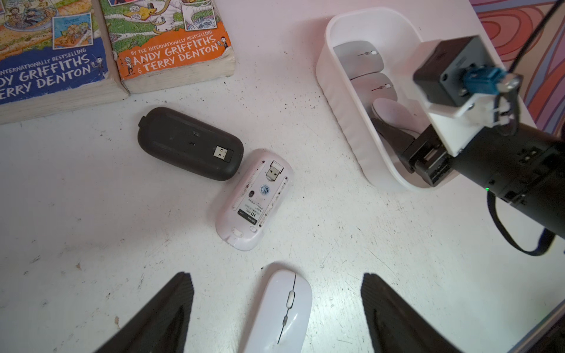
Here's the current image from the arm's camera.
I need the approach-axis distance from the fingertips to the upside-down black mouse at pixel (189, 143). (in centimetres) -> Around 14.7 cm
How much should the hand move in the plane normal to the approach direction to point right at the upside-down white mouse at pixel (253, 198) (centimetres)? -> Left 3.3 cm, then down 3.6 cm
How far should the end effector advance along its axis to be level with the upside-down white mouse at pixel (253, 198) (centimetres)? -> Around 12.4 cm
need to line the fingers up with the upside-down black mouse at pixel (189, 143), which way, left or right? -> Left
